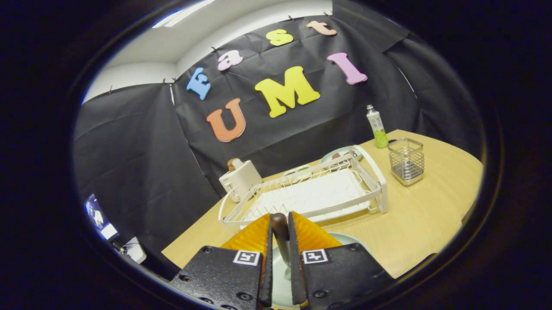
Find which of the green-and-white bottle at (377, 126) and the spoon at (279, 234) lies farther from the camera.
Probably the green-and-white bottle.
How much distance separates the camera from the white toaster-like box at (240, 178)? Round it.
About 58 cm from the camera.
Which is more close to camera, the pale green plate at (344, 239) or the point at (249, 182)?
The pale green plate at (344, 239) is closer to the camera.
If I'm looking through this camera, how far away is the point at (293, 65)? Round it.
The depth is 73 cm.
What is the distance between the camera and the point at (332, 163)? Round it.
I'd estimate 46 cm.
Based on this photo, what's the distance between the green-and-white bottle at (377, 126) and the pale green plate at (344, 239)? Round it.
I'd say 52 cm.
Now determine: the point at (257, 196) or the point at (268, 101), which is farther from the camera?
The point at (268, 101) is further.
